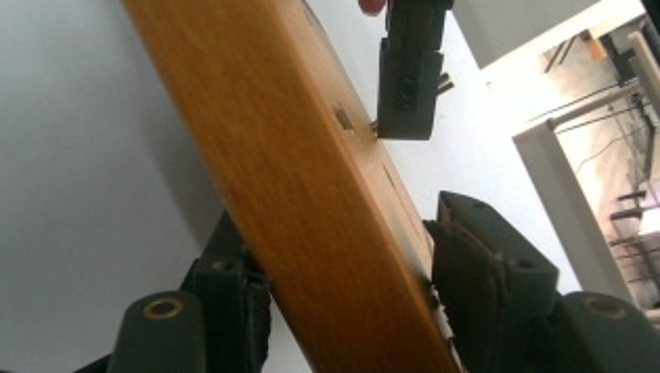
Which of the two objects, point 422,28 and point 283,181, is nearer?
point 283,181

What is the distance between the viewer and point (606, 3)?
1533mm

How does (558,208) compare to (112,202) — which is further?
(558,208)

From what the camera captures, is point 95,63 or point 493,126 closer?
point 95,63

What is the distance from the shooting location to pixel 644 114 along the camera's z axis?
343.5cm

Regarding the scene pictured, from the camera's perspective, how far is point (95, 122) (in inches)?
5.72

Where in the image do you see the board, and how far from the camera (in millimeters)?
(292, 164), 70 millimeters

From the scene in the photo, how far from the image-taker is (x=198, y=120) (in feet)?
0.227

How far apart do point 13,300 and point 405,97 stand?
15.5cm

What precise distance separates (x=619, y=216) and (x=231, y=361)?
13.021ft

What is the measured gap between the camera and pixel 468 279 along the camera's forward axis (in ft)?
0.269

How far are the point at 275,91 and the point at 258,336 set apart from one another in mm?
41

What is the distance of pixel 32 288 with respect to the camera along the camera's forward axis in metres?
0.116

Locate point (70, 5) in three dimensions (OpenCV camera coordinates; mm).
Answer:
(-88, -61, 153)

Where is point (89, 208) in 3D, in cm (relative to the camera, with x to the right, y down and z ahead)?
(-7.3, 0.7, 13.4)

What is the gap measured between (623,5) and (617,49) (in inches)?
131.79

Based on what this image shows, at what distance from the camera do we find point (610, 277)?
1.675 m

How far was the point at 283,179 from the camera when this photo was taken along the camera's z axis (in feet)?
0.231
